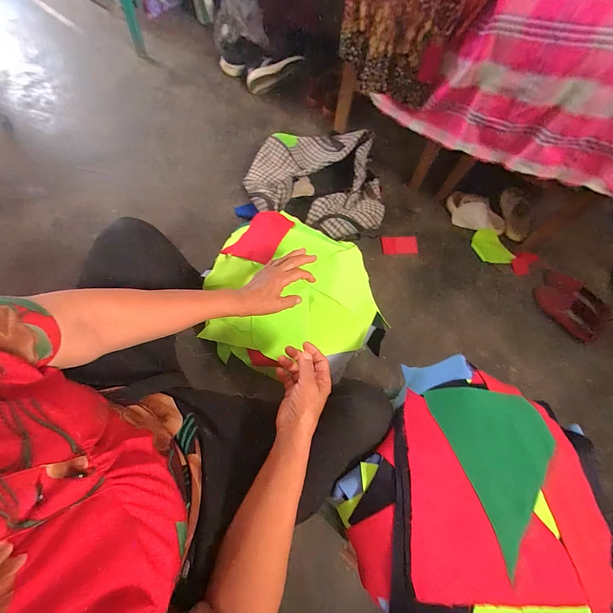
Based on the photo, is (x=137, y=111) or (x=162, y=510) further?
(x=137, y=111)

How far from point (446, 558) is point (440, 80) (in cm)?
98.5

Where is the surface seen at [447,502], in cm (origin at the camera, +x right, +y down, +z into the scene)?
(18.4, 25.7, 38.1)

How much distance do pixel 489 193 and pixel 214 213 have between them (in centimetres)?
95.7

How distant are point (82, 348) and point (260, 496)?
0.28 meters

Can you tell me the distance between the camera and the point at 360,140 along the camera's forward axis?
1.00 m

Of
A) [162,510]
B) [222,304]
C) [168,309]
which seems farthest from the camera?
[222,304]

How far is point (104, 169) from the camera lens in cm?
106.4

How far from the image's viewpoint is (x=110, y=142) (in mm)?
1102

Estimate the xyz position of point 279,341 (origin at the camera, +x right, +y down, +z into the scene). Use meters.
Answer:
(-0.051, 0.068, 0.558)

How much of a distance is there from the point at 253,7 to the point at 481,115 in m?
0.91

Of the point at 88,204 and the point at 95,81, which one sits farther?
the point at 95,81

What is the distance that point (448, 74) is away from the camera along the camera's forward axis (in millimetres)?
744

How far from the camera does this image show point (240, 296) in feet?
1.54

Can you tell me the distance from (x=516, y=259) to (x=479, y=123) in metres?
0.52

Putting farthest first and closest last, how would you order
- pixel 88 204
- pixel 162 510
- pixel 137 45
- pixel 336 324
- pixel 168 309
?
pixel 137 45 → pixel 88 204 → pixel 336 324 → pixel 168 309 → pixel 162 510

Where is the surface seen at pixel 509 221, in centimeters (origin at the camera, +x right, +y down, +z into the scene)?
(72.4, -30.1, 107.8)

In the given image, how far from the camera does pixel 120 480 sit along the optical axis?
24.9 cm

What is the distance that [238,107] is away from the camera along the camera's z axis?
3.821 feet

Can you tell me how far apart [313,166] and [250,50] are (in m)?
0.53

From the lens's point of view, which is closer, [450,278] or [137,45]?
[450,278]

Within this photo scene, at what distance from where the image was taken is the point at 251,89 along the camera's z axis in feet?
3.74

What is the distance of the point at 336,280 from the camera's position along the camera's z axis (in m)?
0.62
